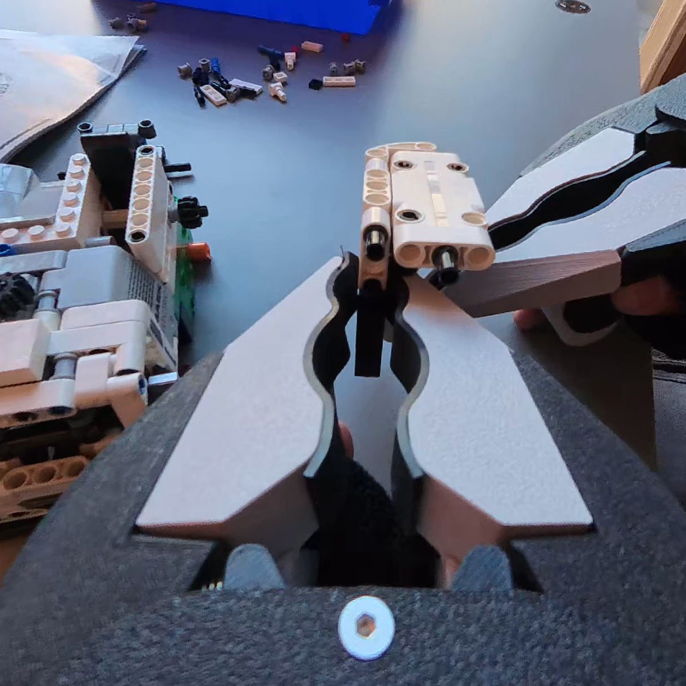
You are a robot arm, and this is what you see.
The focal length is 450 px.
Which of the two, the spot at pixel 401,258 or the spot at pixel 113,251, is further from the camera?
the spot at pixel 113,251
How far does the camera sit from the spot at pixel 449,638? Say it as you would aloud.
fifty-one millimetres
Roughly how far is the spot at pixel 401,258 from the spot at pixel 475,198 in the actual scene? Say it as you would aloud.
thirty millimetres
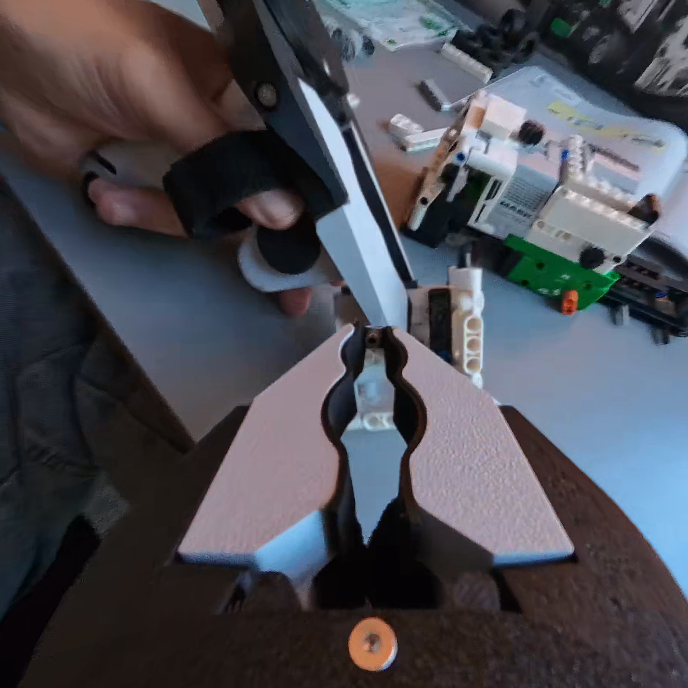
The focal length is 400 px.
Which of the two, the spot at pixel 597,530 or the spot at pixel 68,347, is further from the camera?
the spot at pixel 68,347
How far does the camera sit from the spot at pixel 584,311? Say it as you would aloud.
two hundred fifty millimetres
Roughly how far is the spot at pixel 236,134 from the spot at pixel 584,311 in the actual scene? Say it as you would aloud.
two hundred thirty millimetres
